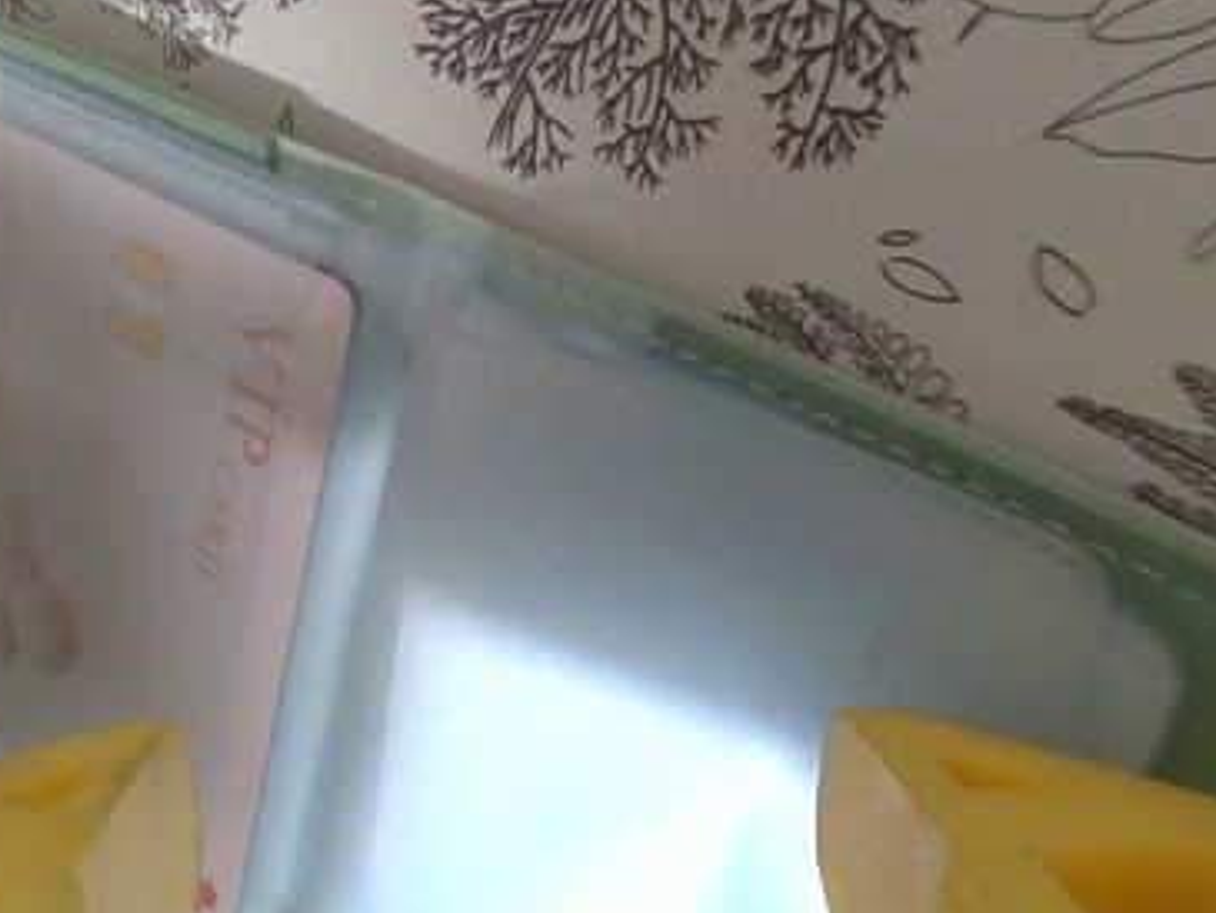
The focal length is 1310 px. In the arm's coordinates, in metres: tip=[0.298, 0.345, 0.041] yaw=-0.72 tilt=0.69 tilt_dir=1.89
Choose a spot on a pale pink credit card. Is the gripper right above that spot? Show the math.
Pale pink credit card: at (144, 354)
Going straight down, the gripper lands at: (658, 667)
Gap right in the picture ≈ -0.057 m
Gap up in the picture ≈ 0.024 m
Picture right, in the arm's axes = (cos(yaw), sin(yaw)) = (cos(-0.72), sin(-0.72)) = (0.752, -0.659)
Picture up, in the arm's axes = (-sin(yaw), cos(yaw)) = (0.659, 0.752)
Move = gap right * picture right + gap up * picture up = -0.057 * (0.752, -0.659) + 0.024 * (0.659, 0.752) = (-0.027, 0.056) m
Target = tip + move = (0.298, 0.345) + (-0.027, 0.056) = (0.271, 0.401) m
Length of the move = sqrt((-0.027)^2 + 0.056^2) = 0.062 m
Lined up (within 0.02 m)? 0.062 >= 0.02, so no
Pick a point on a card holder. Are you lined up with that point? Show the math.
Card holder: at (508, 648)
Going straight down, the gripper lands at: (658, 667)
Gap right in the picture ≈ -0.014 m
Gap up in the picture ≈ 0.000 m
Picture right, in the arm's axes = (cos(yaw), sin(yaw)) = (cos(-0.72), sin(-0.72)) = (0.752, -0.659)
Picture up, in the arm's axes = (-sin(yaw), cos(yaw)) = (0.659, 0.752)
Move = gap right * picture right + gap up * picture up = -0.014 * (0.752, -0.659) + 0.000 * (0.659, 0.752) = (-0.011, 0.009) m
Target = tip + move = (0.298, 0.345) + (-0.011, 0.009) = (0.287, 0.354) m
Length of the move = sqrt((-0.011)^2 + 0.009^2) = 0.014 m
Lined up (within 0.02 m)? 0.014 < 0.02, so yes
